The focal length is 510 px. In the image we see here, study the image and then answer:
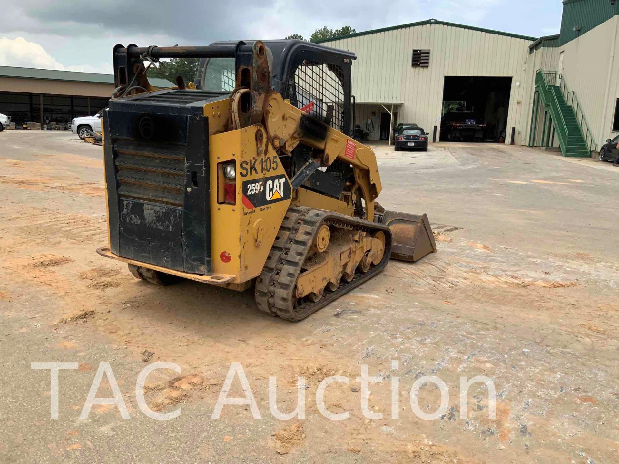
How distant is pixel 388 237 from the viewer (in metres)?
6.57

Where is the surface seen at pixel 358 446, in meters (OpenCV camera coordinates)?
(0.29, 1.26, 3.02)

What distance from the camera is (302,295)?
4.73 m

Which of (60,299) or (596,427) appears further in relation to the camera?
(60,299)

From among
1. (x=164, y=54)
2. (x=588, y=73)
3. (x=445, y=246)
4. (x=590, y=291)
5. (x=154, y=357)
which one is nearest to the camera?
(x=154, y=357)

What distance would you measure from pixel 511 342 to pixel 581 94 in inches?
1026

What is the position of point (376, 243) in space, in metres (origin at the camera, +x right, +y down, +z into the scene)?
(0.81, 0.13, 6.21)

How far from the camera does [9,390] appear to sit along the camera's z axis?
11.4 ft

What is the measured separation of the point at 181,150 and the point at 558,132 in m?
26.0

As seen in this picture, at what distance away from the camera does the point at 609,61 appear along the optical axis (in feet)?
74.1

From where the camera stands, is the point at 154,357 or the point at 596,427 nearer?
the point at 596,427

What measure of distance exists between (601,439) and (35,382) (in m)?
3.73

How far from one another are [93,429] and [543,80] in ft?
105

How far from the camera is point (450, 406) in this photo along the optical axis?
344 cm

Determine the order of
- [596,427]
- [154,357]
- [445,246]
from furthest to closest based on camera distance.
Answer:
[445,246], [154,357], [596,427]

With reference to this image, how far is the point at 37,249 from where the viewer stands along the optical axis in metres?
6.96

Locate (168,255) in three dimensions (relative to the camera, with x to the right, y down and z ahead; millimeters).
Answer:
(-1213, 201, 4422)

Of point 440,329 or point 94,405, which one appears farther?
point 440,329

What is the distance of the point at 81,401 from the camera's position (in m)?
3.37

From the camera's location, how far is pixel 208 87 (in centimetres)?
554

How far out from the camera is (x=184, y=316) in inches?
190

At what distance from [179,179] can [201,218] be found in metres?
0.38

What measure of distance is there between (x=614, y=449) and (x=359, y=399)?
1542 millimetres
